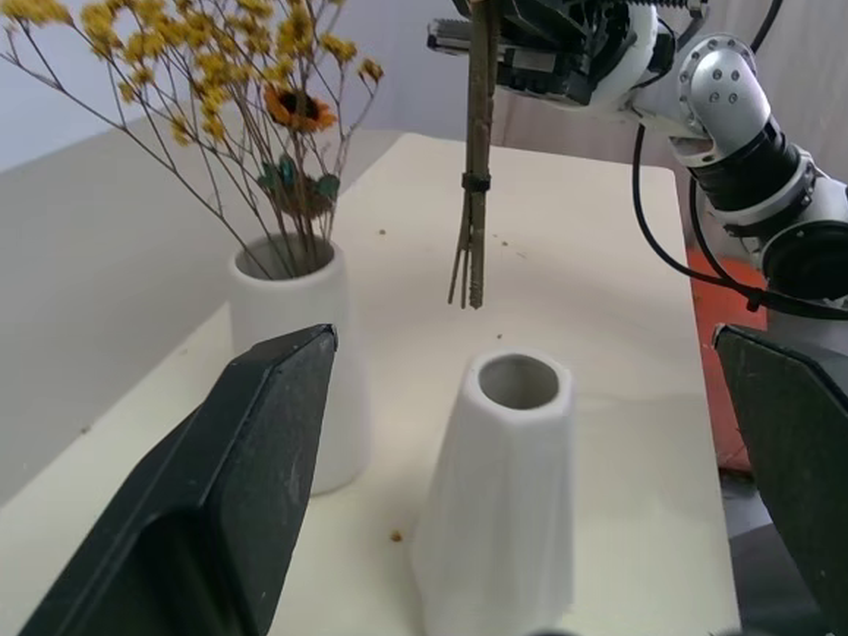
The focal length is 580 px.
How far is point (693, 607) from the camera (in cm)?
28.4
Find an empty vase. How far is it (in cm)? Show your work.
Location: (500, 497)
Edges: (428, 498), (573, 498)
Apparent size = 573 − 428 = 145 px
True size ≈ 5.8 cm
Distance from the camera = focal length × true size ÷ apparent size = 580 × 5.8 ÷ 145 = 23.2 cm
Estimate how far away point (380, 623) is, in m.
0.270
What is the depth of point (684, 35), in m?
0.313
